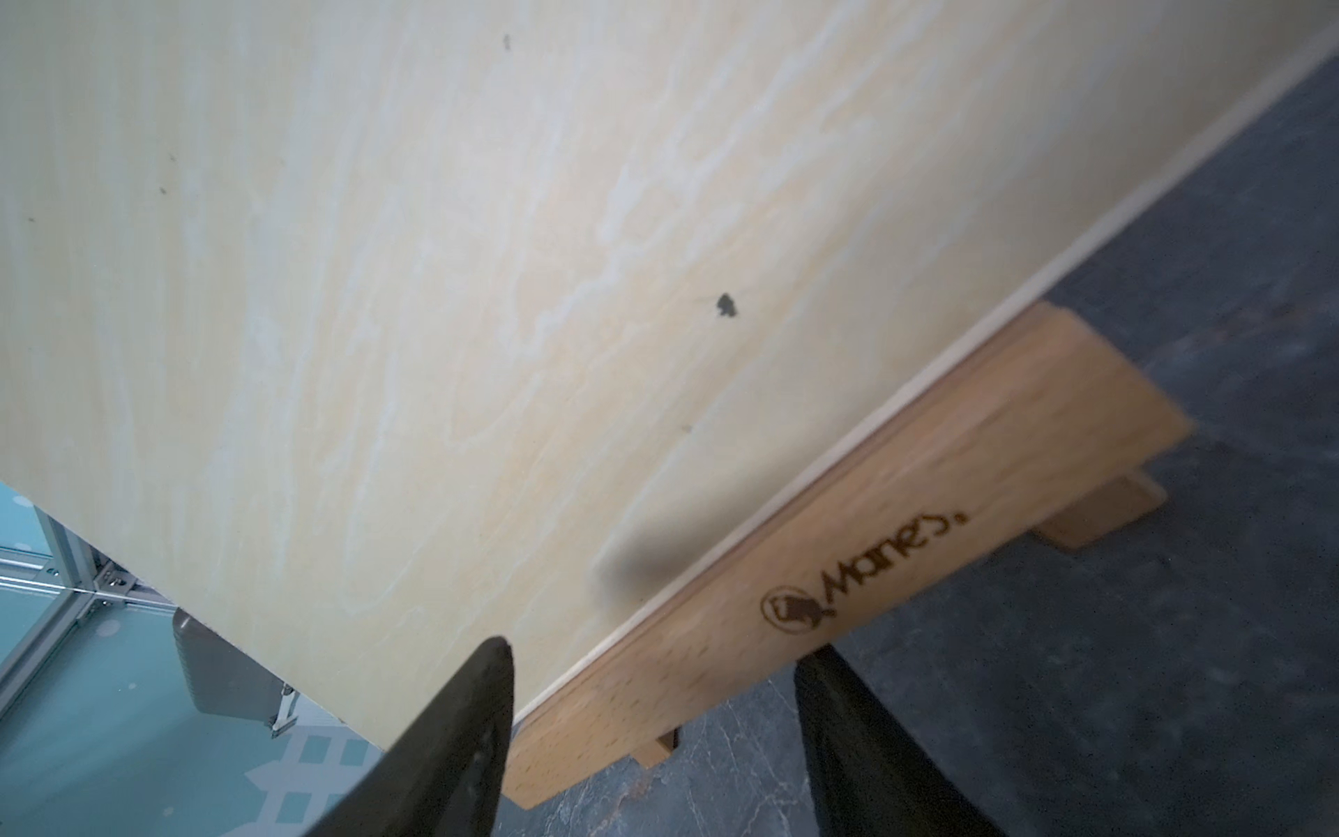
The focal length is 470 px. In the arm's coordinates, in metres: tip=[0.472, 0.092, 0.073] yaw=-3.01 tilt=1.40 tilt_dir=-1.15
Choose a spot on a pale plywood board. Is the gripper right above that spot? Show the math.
Pale plywood board: at (383, 390)
Where the gripper would land: (704, 684)
Gap right in the image ~ -0.013 m
Gap up in the image ~ 0.051 m
Image right, in the arm's axes = (cos(yaw), sin(yaw)) = (cos(-3.01), sin(-3.01)) = (-0.991, -0.131)
Image up, in the arm's axes = (-sin(yaw), cos(yaw)) = (0.131, -0.991)
Move = gap right * image right + gap up * image up = -0.013 * (-0.991, -0.131) + 0.051 * (0.131, -0.991) = (0.020, -0.049) m
Goal = tip + move = (0.472, 0.092) + (0.020, -0.049) = (0.492, 0.043) m
Distance to move = sqrt(0.020**2 + (-0.049)**2) = 0.053 m
Lined up (within 0.02 m)? 0.053 >= 0.02, so no
